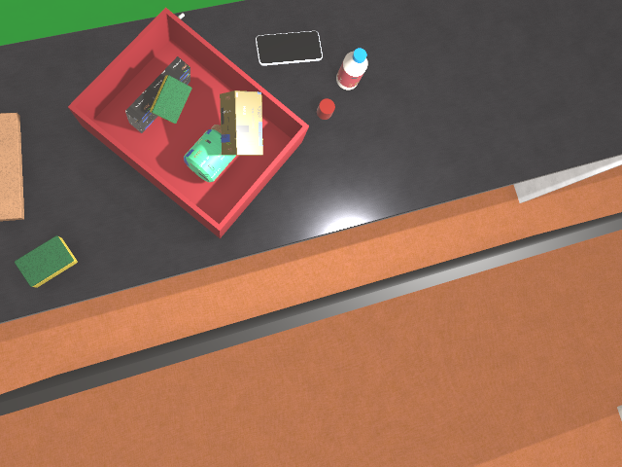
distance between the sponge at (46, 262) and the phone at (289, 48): 2.4 feet
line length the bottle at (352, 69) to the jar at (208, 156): 1.3 feet
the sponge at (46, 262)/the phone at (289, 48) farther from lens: the phone
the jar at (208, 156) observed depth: 4.0 feet
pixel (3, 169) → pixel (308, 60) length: 2.4 feet
